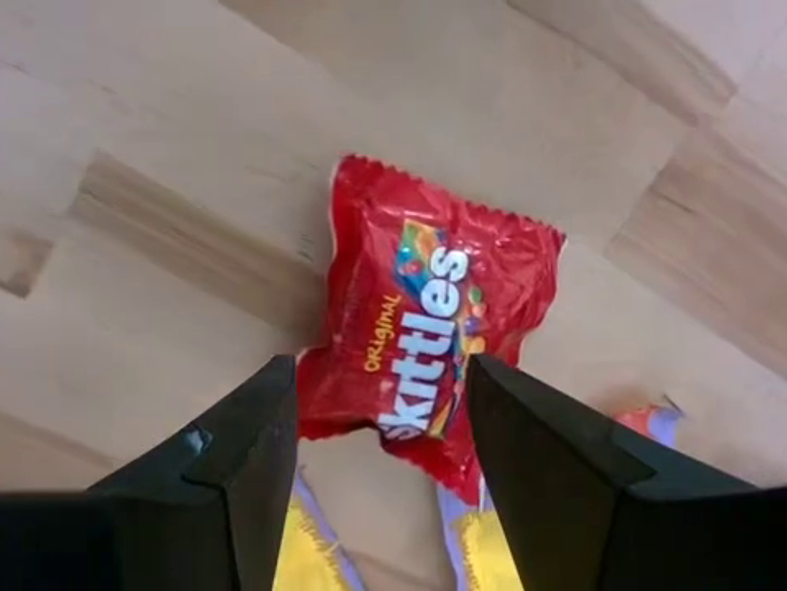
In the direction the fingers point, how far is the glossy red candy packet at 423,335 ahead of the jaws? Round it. 2 centimetres
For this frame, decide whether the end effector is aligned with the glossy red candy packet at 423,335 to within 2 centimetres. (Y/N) Y
